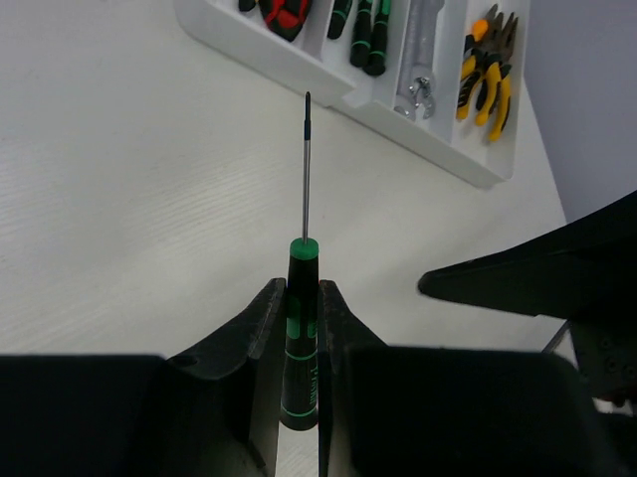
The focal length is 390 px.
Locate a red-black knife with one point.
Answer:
[284, 13]

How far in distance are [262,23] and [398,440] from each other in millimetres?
331

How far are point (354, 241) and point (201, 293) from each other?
14.0 centimetres

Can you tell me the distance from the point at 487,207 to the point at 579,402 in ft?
1.502

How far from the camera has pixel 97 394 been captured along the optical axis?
3.1cm

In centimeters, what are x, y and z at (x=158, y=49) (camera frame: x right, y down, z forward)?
(-10.4, -13.1, 25.8)

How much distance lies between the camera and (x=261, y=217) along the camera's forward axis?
0.959ft

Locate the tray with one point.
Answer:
[290, 70]

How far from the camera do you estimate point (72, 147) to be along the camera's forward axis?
0.746ft

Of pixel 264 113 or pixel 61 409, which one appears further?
pixel 264 113

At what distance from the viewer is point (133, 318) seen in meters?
0.241

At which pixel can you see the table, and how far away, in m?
(120, 179), 0.241 m

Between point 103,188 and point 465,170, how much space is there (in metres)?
0.334

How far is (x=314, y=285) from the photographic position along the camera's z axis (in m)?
0.136

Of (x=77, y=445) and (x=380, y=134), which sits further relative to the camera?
(x=380, y=134)

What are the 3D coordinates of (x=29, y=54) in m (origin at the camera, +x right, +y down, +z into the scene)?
(-0.162, -0.109, 0.219)

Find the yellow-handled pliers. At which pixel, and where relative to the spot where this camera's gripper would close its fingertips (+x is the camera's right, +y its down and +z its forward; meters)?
[485, 73], offset (0.193, -0.206, 0.273)

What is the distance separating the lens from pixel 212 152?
0.275 metres

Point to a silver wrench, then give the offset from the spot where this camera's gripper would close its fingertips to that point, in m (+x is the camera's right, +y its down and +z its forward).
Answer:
(418, 65), offset (0.109, -0.196, 0.234)

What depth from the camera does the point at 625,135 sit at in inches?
19.72

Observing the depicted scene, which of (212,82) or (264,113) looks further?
(264,113)

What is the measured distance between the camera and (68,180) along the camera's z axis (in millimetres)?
225
